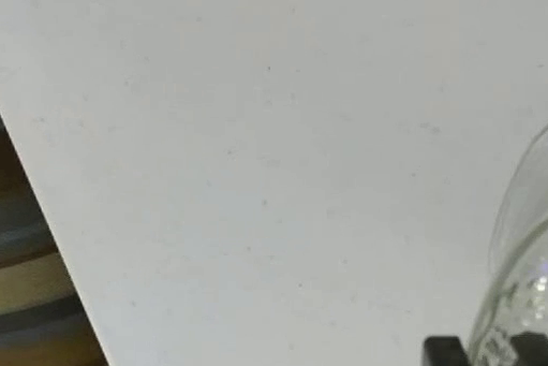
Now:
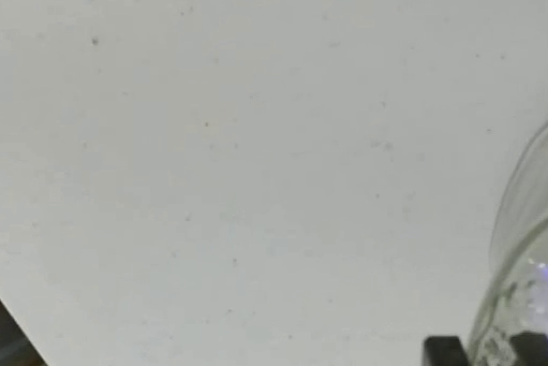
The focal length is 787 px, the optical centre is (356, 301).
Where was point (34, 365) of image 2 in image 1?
[46, 252]
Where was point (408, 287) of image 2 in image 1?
[419, 263]
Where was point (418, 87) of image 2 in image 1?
[476, 82]
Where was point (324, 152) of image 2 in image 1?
[373, 121]
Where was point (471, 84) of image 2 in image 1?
[525, 91]
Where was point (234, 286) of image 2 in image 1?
[257, 224]
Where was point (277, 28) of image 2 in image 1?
out of view
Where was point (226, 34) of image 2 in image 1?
out of view
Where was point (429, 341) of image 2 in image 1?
on the gripper
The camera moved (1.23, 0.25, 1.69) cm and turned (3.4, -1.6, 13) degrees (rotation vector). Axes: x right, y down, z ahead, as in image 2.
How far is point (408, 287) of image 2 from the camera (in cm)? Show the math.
In image 1: (419, 263)
Lens distortion: small
Without the rotation = (419, 263) rotated by (-3.4, 1.6, -13) degrees = (436, 294)
Parallax in x = 436 - 408 = 28 px
Pixels from centre = 436 - 356 = 80 px
Depth = (focal length * move right - pixels from centre * move ahead) / parallax = (787 * 1.23 - 80 * 1.69) / 28 = (968.01 - 135.2) / 28 = 832.81 / 28 = 29.7 cm
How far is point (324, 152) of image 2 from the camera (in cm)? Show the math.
In image 1: (373, 121)
Lens distortion: small
Without the rotation = (373, 121) rotated by (-3.4, 1.6, -13) degrees = (359, 167)
Parallax in x = 359 - 324 = 35 px
Pixels from centre = 359 - 356 = 3 px
Depth = (focal length * move right - pixels from centre * move ahead) / parallax = (787 * 1.23 - 3 * 1.69) / 35 = (968.01 - 5.07) / 35 = 962.94 / 35 = 27.5 cm
